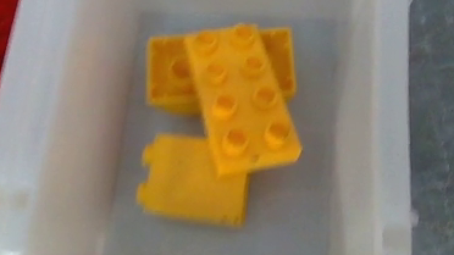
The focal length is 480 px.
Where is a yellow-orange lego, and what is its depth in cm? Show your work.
Pixel: (250, 129)
Edges: (201, 108), (279, 89)
Span in pixels = √((279 − 201)² + (108 − 89)²) = 80 px
True span ≈ 3.1 cm
Distance from the camera = focal length × true span ÷ span in pixels = 480 × 3.1 ÷ 80 = 18.6 cm
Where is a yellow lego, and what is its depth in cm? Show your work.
Pixel: (182, 188)
Edges: (149, 172), (247, 186)
Span in pixels = √((247 − 149)² + (186 − 172)²) = 99 px
True span ≈ 3.9 cm
Distance from the camera = focal length × true span ÷ span in pixels = 480 × 3.9 ÷ 99 = 18.9 cm
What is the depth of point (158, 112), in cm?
23.3
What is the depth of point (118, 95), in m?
0.22
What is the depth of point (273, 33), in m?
0.21
